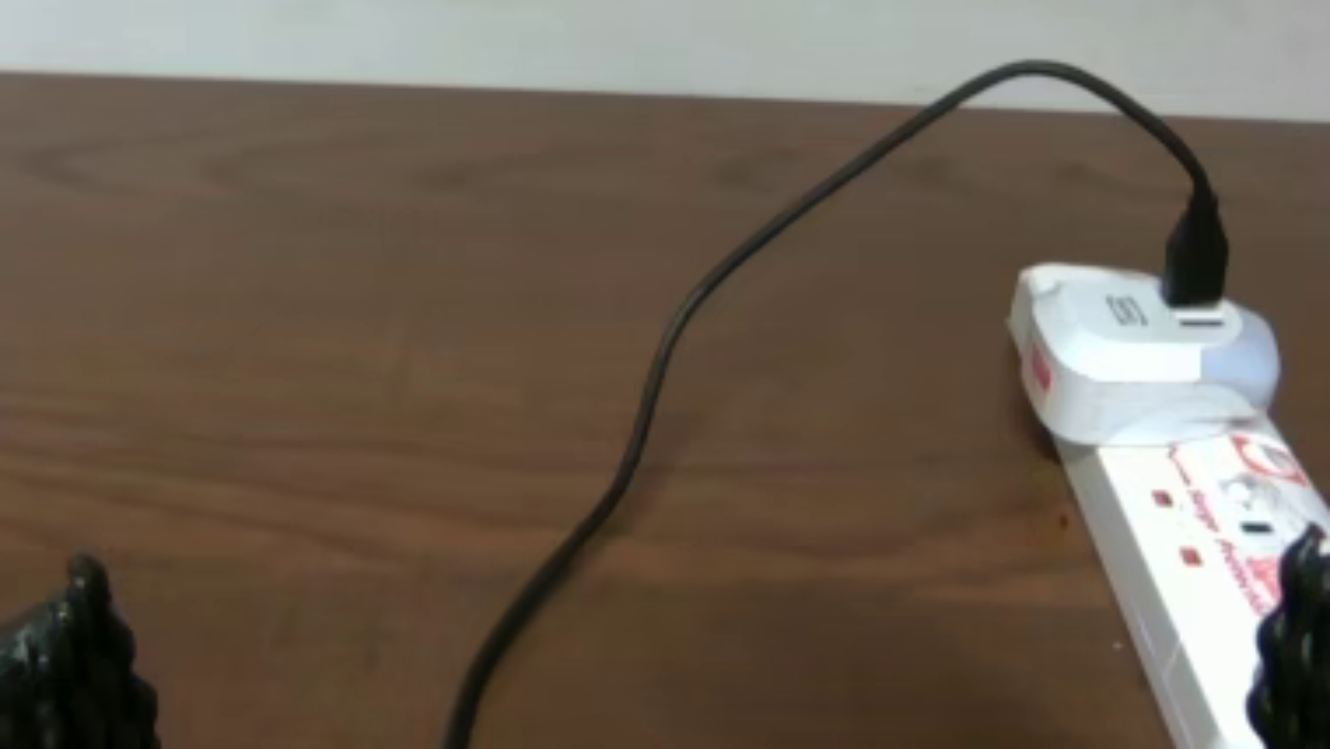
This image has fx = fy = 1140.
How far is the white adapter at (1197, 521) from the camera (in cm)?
32.0
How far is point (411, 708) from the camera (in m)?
0.282
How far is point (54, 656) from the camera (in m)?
0.085
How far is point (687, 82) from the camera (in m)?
0.618
